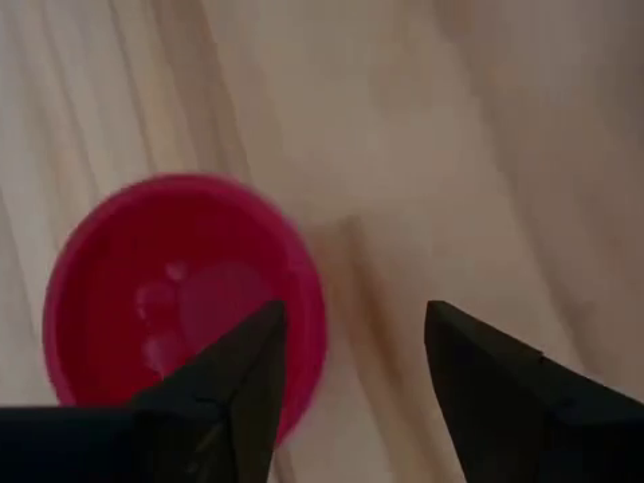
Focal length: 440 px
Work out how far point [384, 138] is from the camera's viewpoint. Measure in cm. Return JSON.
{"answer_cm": 21.9}
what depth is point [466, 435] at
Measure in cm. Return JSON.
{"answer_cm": 8.3}
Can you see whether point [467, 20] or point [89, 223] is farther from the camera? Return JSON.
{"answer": "point [467, 20]"}
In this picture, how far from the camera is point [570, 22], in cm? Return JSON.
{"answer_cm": 20.8}
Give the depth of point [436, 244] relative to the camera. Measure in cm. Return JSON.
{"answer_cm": 20.8}
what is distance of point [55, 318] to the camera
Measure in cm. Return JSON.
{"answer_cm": 18.3}
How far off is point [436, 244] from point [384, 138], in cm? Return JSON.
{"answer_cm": 5.9}
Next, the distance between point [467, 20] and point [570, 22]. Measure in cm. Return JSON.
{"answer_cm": 4.9}
